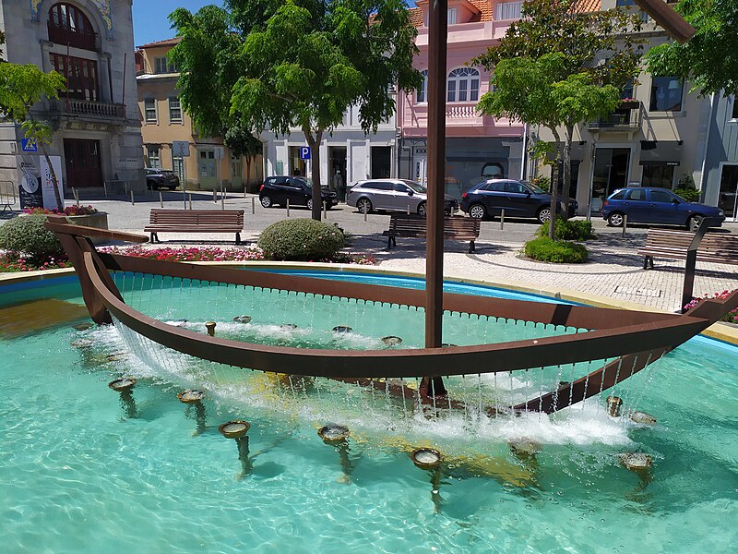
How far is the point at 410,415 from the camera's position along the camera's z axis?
17.2 ft

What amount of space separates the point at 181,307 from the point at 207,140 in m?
34.5

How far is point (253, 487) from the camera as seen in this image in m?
4.44

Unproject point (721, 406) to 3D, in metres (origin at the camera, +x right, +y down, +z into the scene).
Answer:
(3.48, 1.28, 5.80)

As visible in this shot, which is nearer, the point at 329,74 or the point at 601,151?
the point at 329,74

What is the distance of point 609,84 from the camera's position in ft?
46.4

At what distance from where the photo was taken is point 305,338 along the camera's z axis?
7.75 m

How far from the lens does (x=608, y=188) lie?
27328 mm

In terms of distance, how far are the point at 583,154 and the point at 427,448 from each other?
82.6ft

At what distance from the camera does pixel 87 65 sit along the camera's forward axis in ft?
111

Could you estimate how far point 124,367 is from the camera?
6.64m

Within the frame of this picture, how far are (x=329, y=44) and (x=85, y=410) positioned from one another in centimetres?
957

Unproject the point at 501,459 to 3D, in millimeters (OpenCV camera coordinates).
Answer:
(1066, 1467, 4734)

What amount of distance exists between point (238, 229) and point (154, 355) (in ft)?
29.1

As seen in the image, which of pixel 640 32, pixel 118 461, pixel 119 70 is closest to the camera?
pixel 118 461

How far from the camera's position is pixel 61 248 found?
10867 millimetres

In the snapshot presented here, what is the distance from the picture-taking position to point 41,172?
656 inches

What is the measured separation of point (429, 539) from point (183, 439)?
2.40 meters

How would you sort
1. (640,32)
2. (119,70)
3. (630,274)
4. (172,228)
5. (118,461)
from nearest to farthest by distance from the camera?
(118,461)
(630,274)
(172,228)
(640,32)
(119,70)

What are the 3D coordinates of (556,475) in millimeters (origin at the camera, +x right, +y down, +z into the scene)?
(1451, 1537, 4547)

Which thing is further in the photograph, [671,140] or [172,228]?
[671,140]

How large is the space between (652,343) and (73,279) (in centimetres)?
961

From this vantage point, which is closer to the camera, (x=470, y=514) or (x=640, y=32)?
(x=470, y=514)
